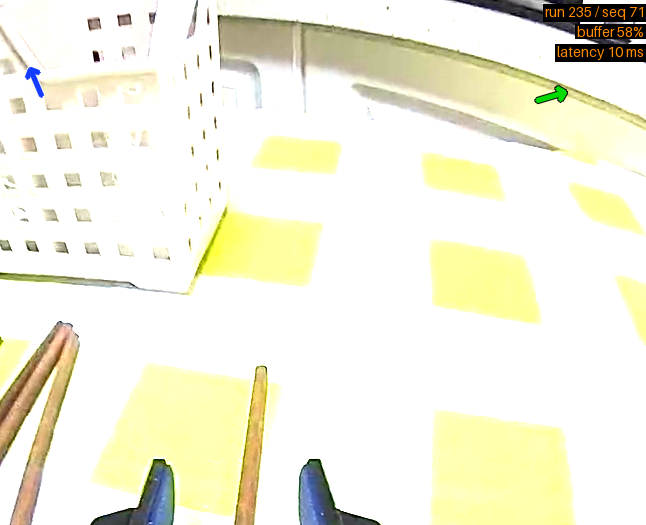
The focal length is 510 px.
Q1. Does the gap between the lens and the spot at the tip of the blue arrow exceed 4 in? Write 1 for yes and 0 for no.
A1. 1

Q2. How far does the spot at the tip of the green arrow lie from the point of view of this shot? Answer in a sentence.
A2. The camera is 15.8 in from the spot at the tip of the green arrow.

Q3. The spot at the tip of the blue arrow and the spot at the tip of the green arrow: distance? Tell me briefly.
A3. Close to 16.2 in.

